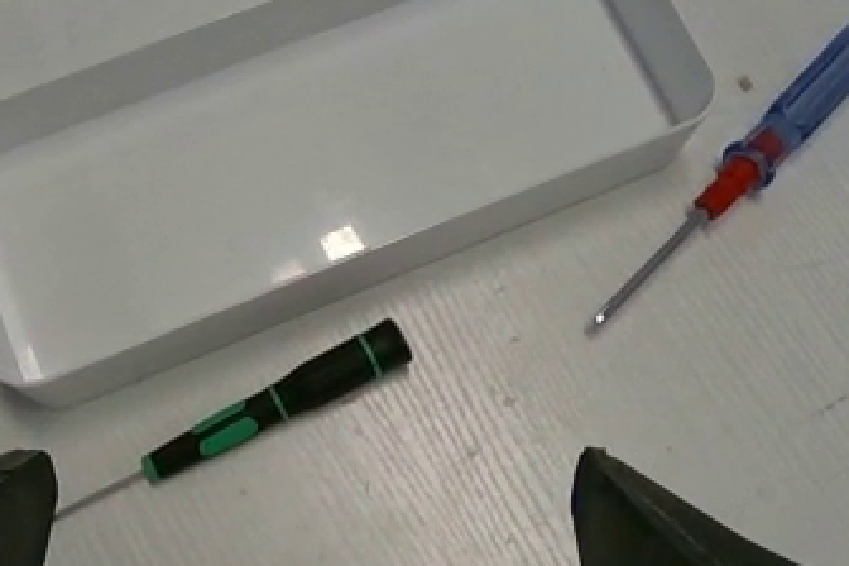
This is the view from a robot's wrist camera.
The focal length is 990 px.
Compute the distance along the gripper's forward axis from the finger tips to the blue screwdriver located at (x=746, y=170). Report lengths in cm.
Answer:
19.8
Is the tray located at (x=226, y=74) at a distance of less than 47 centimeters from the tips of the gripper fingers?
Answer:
yes
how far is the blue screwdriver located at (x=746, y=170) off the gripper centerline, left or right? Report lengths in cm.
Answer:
right 14.6
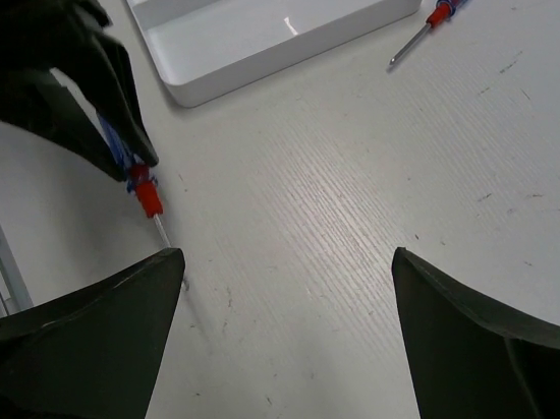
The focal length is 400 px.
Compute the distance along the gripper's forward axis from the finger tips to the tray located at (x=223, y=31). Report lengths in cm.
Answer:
30.5
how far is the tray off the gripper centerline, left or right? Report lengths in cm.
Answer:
left 7.5
